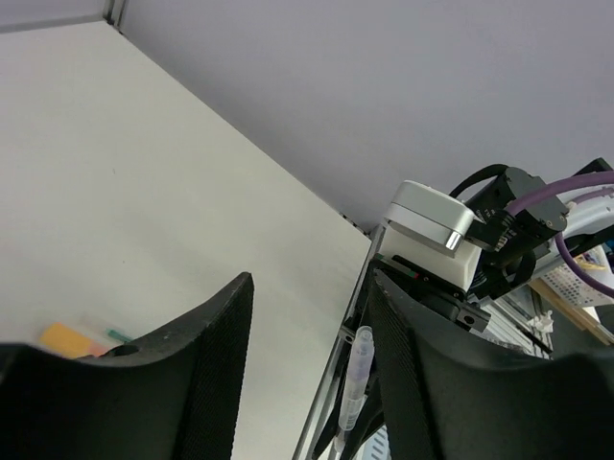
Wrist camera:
Out of pixel [494, 419] and pixel [249, 412], the one further from the camera is pixel [249, 412].
The camera's distance to pixel [233, 299] comes out to 4.4 inches.
Measured from the camera, the farther of pixel [271, 163] and pixel [179, 157] is pixel [271, 163].
Between pixel [566, 61] and pixel [493, 310], the lens is nearest to pixel [566, 61].
The distance of pixel [566, 61] from pixel [249, 412] is about 27.3 inches.
